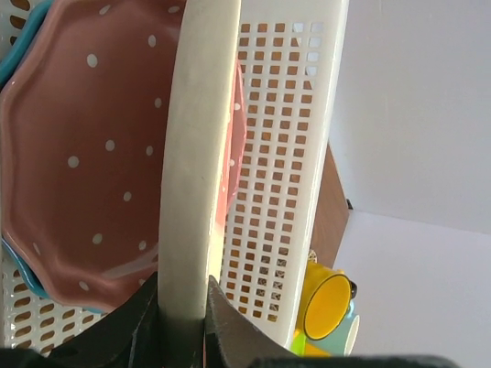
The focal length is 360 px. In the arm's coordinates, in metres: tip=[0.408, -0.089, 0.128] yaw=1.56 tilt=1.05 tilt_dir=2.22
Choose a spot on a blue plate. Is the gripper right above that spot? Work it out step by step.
Blue plate: pixel (30, 277)
Where the gripper would land: (69, 243)
Offset right in the image ≈ -0.022 m
Offset up in the image ≈ -0.013 m
Image right, in the arm's axes = (cos(yaw), sin(yaw)) = (cos(1.56), sin(1.56)) = (0.011, 1.000)
Image up, in the arm's axes = (-sin(yaw), cos(yaw)) = (-1.000, 0.011)
Move = offset right · image right + offset up · image up = -0.022 · (0.011, 1.000) + (-0.013) · (-1.000, 0.011) = (0.013, -0.022) m
New position = tip + move = (0.408, -0.089) + (0.013, -0.022) = (0.421, -0.111) m
Length of the move = √(0.013² + (-0.022)²) = 0.026 m
Lined up (within 0.02 m)? 0.026 ≥ 0.02, so no
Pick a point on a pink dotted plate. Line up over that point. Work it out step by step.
Pink dotted plate: pixel (80, 183)
Where the gripper would land: (69, 243)
Offset right in the image ≈ 0.009 m
Offset up in the image ≈ 0.032 m
Image right, in the arm's axes = (cos(yaw), sin(yaw)) = (cos(1.56), sin(1.56)) = (0.011, 1.000)
Image up, in the arm's axes = (-sin(yaw), cos(yaw)) = (-1.000, 0.011)
Move = offset right · image right + offset up · image up = 0.009 · (0.011, 1.000) + 0.032 · (-1.000, 0.011) = (-0.032, 0.009) m
New position = tip + move = (0.408, -0.089) + (-0.032, 0.009) = (0.376, -0.080) m
Length of the move = √((-0.032)² + 0.009²) = 0.033 m
Already lined up (within 0.02 m)? 0.033 ≥ 0.02, so no
